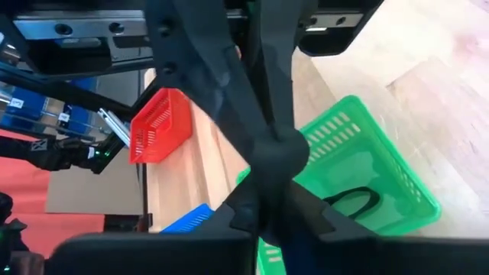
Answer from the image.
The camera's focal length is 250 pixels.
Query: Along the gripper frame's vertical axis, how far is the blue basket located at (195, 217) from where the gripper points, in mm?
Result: down by 146 millimetres
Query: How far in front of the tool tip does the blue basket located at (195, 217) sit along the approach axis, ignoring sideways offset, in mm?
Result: 161 millimetres
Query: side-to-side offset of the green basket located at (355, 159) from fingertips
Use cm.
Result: right by 10.0 centimetres
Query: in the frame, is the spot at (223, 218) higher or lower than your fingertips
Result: lower
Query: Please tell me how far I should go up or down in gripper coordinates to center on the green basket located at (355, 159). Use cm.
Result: down by 5.0 centimetres
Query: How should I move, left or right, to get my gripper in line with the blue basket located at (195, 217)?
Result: left
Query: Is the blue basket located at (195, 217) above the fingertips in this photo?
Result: no
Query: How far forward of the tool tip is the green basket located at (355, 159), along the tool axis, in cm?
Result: 12.9 centimetres
